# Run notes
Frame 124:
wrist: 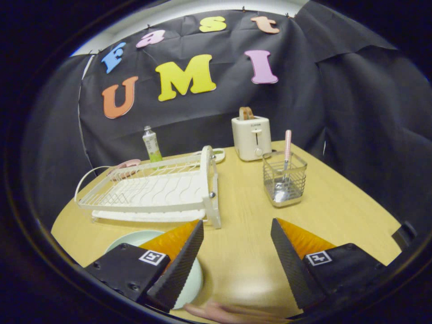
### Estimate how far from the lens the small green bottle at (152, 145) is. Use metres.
About 0.581 meters.

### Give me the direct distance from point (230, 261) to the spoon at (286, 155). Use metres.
About 0.263 meters.

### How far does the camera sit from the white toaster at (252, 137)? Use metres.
About 0.478 meters.

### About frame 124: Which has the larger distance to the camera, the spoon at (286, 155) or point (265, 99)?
Point (265, 99).

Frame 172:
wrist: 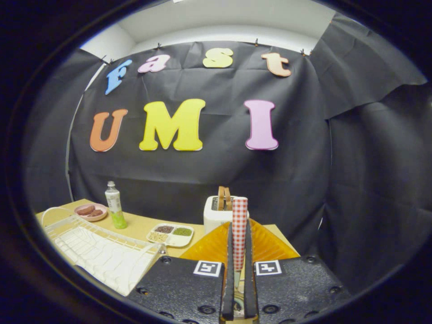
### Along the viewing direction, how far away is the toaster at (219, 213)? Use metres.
About 0.347 meters.

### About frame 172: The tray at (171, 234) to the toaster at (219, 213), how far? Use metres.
About 0.258 meters.

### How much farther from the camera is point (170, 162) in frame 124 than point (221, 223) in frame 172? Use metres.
0.123 meters.

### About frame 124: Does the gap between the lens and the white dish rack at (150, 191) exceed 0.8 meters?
Nope.

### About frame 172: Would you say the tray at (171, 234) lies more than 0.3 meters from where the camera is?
Yep.

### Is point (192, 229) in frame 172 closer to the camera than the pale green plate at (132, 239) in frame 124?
Nope.

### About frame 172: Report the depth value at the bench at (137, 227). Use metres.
About 0.487 meters.

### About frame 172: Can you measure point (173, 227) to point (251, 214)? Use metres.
About 0.388 meters.

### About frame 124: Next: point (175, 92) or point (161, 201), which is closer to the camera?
Point (161, 201).

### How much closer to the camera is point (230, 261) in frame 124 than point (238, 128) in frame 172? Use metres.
0.511 meters.

